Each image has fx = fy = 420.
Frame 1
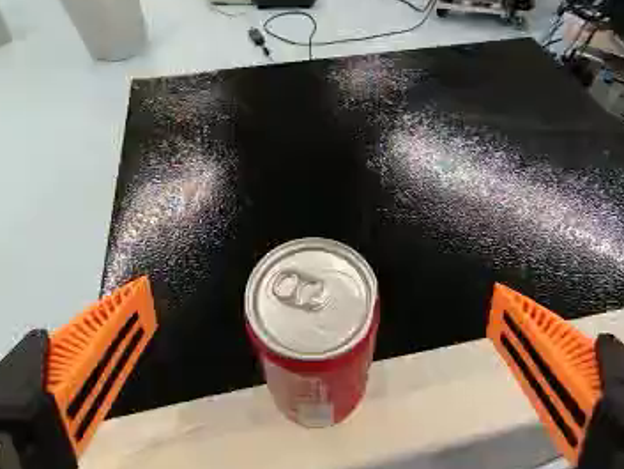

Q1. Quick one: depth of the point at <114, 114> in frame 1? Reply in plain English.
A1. The distance between the lens and the point at <114, 114> in frame 1 is 166.7 centimeters.

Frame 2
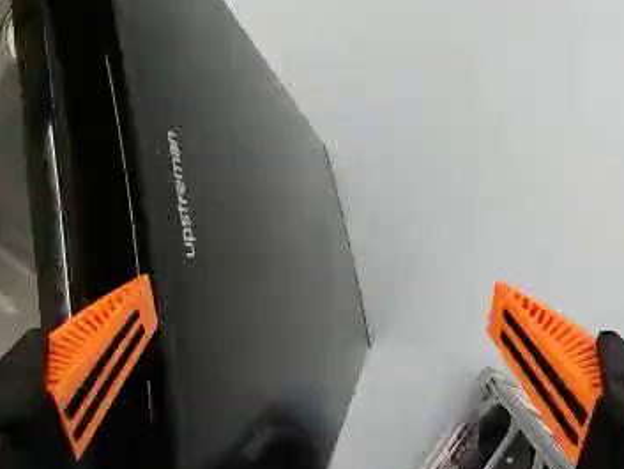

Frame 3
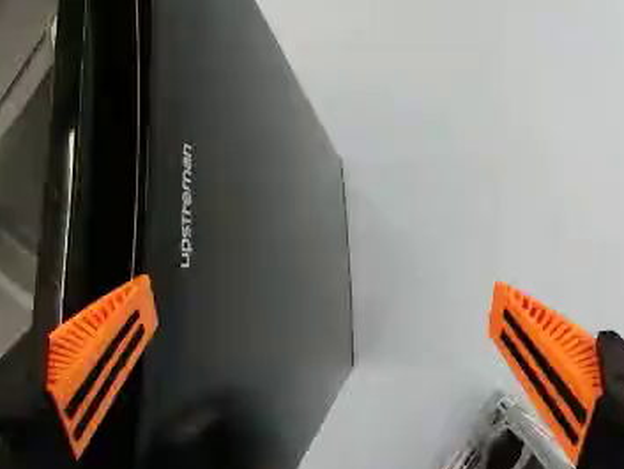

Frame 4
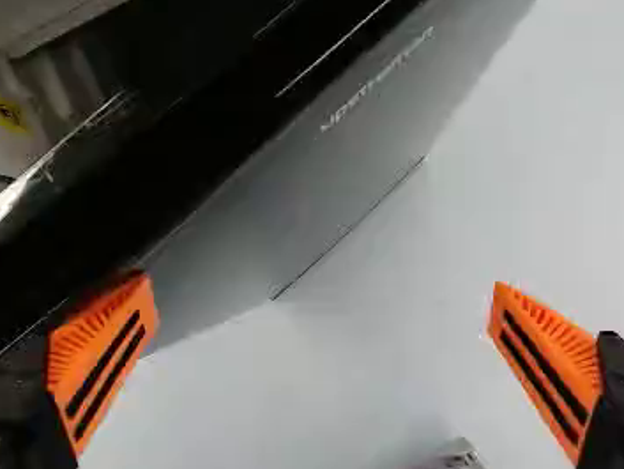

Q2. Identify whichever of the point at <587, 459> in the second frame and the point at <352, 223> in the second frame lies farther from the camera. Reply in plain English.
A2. Ranking the point at <587, 459> in the second frame and the point at <352, 223> in the second frame by depth, the farther comes out as the point at <352, 223> in the second frame.

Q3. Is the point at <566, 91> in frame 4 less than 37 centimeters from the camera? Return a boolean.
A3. False

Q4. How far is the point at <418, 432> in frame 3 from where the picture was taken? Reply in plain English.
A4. The point at <418, 432> in frame 3 is at a depth of 88.8 centimeters.

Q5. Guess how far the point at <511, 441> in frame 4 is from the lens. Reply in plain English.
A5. In camera coordinates, the point at <511, 441> in frame 4 has a depth of 85.3 centimeters.

